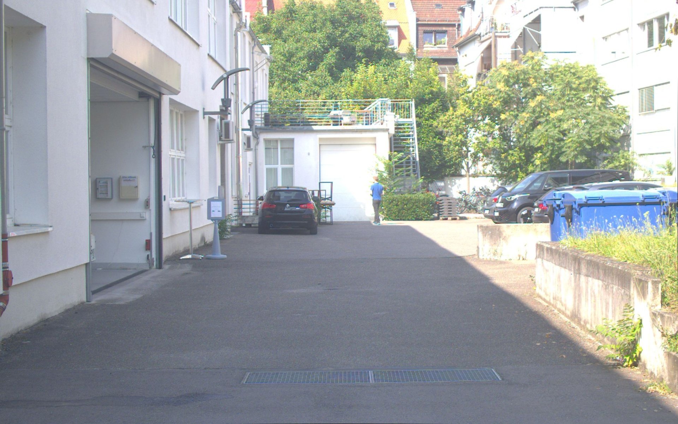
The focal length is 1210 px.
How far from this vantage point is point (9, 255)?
11.4 metres

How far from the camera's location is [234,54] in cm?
3443

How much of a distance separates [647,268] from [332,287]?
7.99m

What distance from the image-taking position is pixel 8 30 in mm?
11556

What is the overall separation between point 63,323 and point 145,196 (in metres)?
8.69

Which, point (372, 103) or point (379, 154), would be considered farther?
point (372, 103)

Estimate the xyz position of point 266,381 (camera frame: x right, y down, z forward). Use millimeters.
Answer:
(-573, 1408, 9867)

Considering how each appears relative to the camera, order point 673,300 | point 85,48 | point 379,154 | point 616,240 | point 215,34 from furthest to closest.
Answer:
1. point 379,154
2. point 215,34
3. point 85,48
4. point 616,240
5. point 673,300

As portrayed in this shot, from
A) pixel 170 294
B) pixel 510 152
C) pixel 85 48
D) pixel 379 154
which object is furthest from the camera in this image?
pixel 510 152

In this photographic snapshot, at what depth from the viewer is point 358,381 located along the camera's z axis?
32.4 ft

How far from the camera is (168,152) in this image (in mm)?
22204

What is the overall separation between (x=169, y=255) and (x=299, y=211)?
13.5m

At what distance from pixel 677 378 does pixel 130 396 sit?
161 inches

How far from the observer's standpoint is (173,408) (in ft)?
28.3

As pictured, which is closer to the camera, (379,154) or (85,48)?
(85,48)

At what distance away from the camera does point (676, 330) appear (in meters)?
9.21

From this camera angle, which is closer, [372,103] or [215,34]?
[215,34]

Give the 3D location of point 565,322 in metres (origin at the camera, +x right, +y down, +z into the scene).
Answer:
(2.47, 1.23, 13.09)

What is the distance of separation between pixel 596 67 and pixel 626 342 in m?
51.8

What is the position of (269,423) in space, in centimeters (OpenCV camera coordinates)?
(-45, 143, 806)

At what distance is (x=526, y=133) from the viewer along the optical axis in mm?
57583

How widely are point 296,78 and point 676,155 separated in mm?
31195

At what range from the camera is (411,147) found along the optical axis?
190 feet
